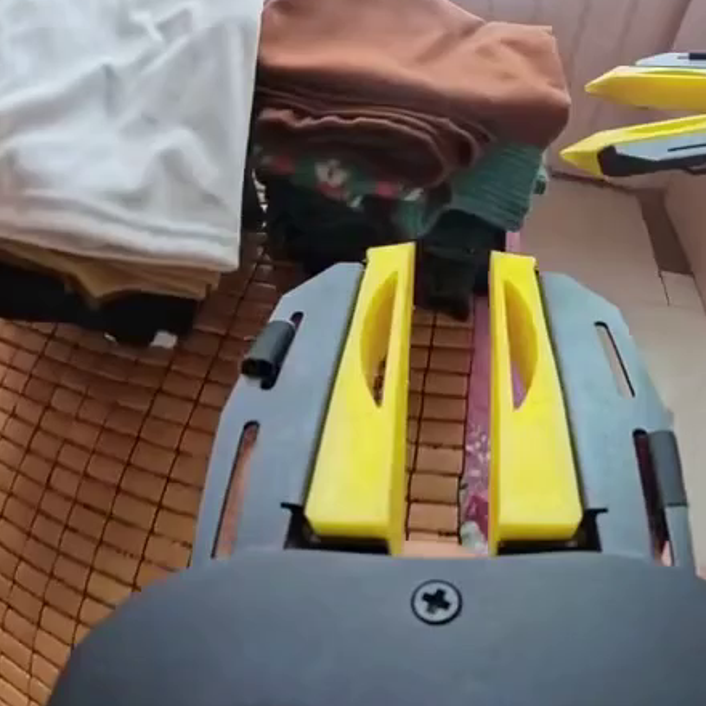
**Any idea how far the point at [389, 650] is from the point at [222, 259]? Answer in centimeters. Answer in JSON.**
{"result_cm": 32.0}

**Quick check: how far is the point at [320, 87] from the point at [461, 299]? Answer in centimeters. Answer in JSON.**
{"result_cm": 27.3}

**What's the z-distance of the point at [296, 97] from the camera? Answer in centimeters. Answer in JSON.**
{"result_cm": 36.3}

